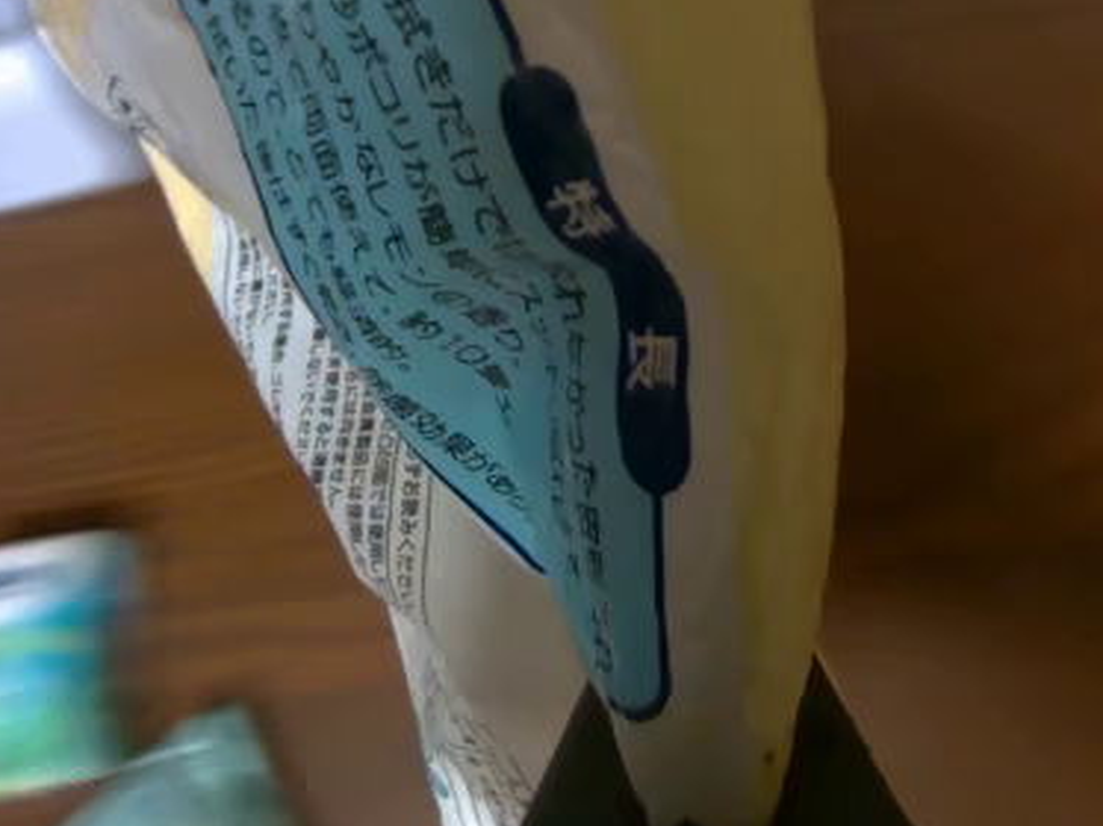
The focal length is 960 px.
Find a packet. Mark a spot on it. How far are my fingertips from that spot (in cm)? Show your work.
Where the fingertips would meet: at (673, 725), depth ≈ 9.5 cm
Packet: at (7, 612), depth ≈ 29.0 cm
Forward = object depth - fingertip depth = 29.0 - 9.5 = 19.5 cm
Right of the fingertips ≈ -20.4 cm
Down from the fingertips ≈ 3.8 cm
Distance = √(forward² + right² + down²) = √(19.5² + (-20.4)² + 3.8²) = 28.5 cm
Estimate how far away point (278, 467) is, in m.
0.332
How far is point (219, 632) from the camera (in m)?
0.316
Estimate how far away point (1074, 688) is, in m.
0.306
